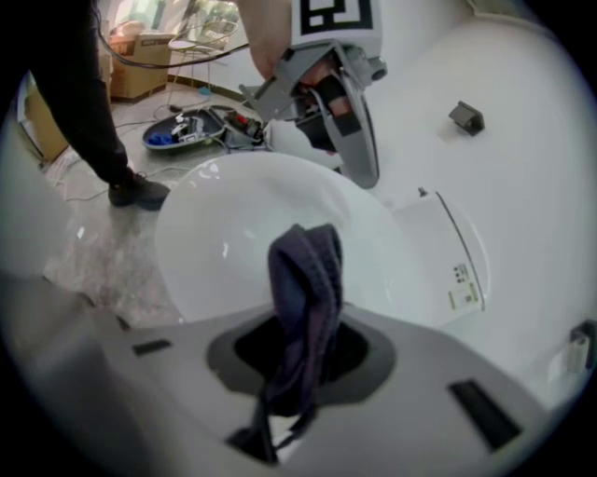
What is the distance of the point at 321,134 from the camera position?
0.157 metres

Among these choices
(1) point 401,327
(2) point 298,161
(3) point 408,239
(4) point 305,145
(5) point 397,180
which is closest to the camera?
(1) point 401,327

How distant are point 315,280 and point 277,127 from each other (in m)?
1.054

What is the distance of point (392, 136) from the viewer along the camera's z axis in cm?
81.2

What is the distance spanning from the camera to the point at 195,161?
577 mm

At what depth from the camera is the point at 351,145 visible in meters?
0.106

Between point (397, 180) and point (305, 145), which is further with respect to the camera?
point (305, 145)

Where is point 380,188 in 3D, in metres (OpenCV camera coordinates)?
(0.532, -0.315, 0.837)

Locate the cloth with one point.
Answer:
(305, 279)

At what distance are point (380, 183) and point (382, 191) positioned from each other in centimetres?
7.6

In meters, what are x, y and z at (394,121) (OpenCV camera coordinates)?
(0.739, -0.900, 0.800)

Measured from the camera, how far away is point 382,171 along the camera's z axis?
84.6 cm

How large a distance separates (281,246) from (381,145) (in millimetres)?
1253

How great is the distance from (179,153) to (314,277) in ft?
2.980

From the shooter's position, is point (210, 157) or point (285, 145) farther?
point (285, 145)

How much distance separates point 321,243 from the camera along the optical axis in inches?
2.97

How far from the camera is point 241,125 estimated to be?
28.96 inches

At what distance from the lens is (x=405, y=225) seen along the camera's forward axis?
0.368m
